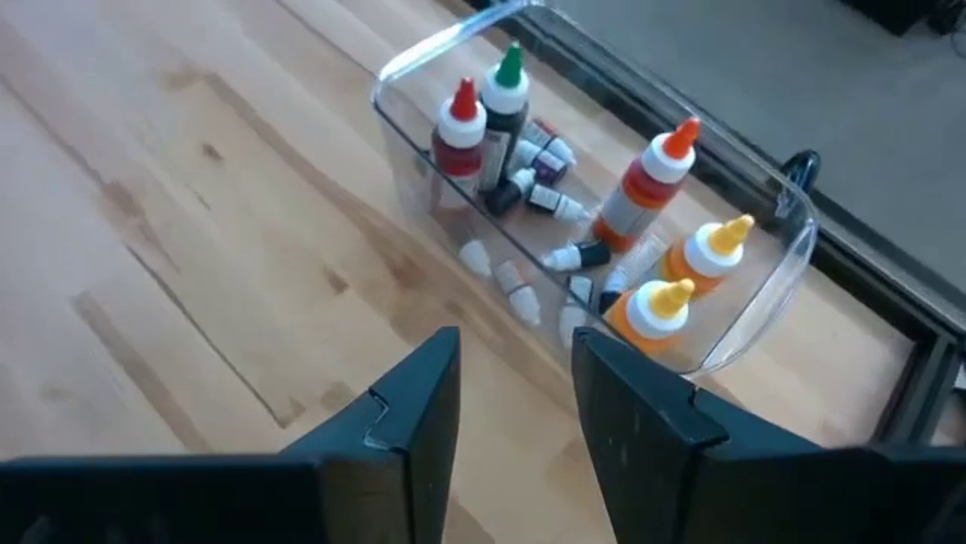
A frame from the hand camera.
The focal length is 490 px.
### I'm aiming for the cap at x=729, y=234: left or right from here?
Right

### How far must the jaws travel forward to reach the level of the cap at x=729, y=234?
About 14.8 cm

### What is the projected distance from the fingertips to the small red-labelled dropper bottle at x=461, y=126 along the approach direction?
About 19.4 cm

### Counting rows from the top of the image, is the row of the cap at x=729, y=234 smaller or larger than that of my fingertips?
Smaller

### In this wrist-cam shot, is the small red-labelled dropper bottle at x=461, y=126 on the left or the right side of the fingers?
Left

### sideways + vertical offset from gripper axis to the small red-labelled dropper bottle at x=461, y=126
Left: 2.2 cm, up: 3.4 cm

